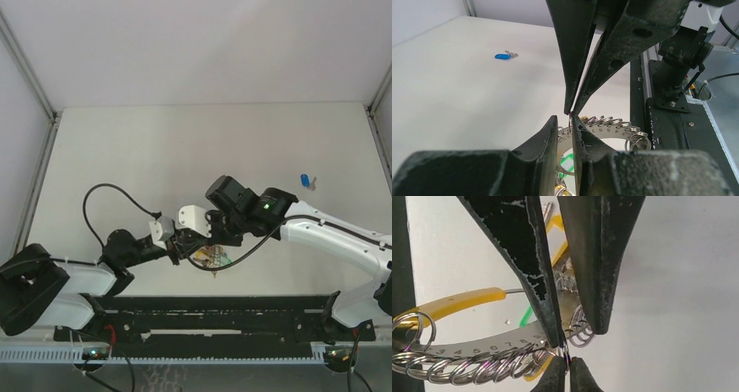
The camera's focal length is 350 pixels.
How far back from the lens is the surface at (524, 281)? Round it. Say it as you would aloud.
Ten centimetres

Do you think the surface at (443, 267) or the surface at (635, 378) is closer to the camera?
The surface at (443, 267)

Which one is closer up, the surface at (468, 228) or the surface at (614, 280)?
The surface at (614, 280)

Find the distance between the surface at (434, 288) and the camera. Round it. Say it as you would aloud.
Twenty-seven centimetres

Work out how far the surface at (711, 247) is from the camera's viewpoint. Round it. Say it as you would aloud.
Thirty centimetres

